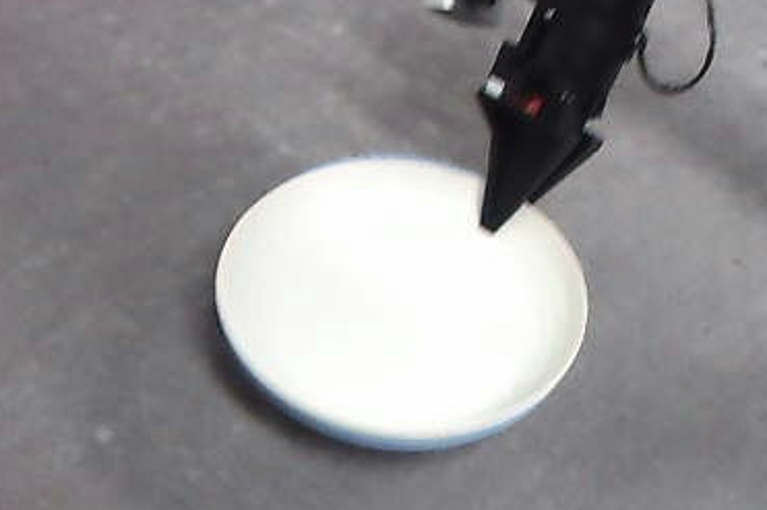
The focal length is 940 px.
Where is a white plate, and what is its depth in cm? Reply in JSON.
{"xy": [400, 327], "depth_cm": 56.8}
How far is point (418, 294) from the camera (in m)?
0.588
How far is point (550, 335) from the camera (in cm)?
57.4
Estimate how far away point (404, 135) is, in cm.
70.2
